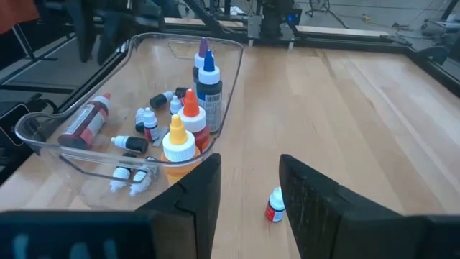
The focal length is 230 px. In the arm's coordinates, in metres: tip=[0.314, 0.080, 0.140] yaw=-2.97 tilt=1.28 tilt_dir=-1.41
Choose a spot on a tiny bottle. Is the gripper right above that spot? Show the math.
Tiny bottle: pixel (151, 123)
Spot straight below the gripper: below the image
Error right in the image ≈ -0.115 m
Error up in the image ≈ 0.180 m
Image right, in the arm's axes = (cos(yaw), sin(yaw)) = (cos(-2.97), sin(-2.97)) = (-0.985, -0.171)
Image up, in the arm's axes = (-sin(yaw), cos(yaw)) = (0.171, -0.985)
Move = error right × image right + error up × image up = -0.115 × (-0.985, -0.171) + 0.180 × (0.171, -0.985) = (0.144, -0.158) m
New position = tip + move = (0.314, 0.080) + (0.144, -0.158) = (0.458, -0.078) m
Length of the move = √(0.144² + (-0.158)²) = 0.214 m
Lined up (within 0.02 m)? 0.214 ≥ 0.02, so no
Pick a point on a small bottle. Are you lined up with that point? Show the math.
Small bottle: pixel (77, 137)
Spot straight below the gripper: below the image
Error right in the image ≈ -0.200 m
Error up in the image ≈ 0.148 m
Image right, in the arm's axes = (cos(yaw), sin(yaw)) = (cos(-2.97), sin(-2.97)) = (-0.985, -0.171)
Image up, in the arm's axes = (-sin(yaw), cos(yaw)) = (0.171, -0.985)
Move = error right × image right + error up × image up = -0.200 × (-0.985, -0.171) + 0.148 × (0.171, -0.985) = (0.222, -0.112) m
New position = tip + move = (0.314, 0.080) + (0.222, -0.112) = (0.536, -0.032) m
Length of the move = √(0.222² + (-0.112)²) = 0.249 m
Lined up (within 0.02 m)? 0.249 ≥ 0.02, so no
